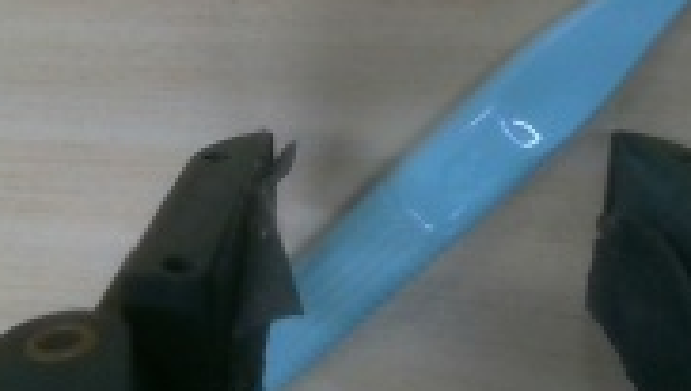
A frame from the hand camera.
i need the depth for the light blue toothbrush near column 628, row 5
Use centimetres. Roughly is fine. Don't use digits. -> Ten centimetres.
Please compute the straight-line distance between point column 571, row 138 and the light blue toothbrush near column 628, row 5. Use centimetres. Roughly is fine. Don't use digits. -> Two centimetres.
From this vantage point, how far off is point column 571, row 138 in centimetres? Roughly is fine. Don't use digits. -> Eleven centimetres.
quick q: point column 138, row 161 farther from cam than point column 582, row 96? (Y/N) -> Y.
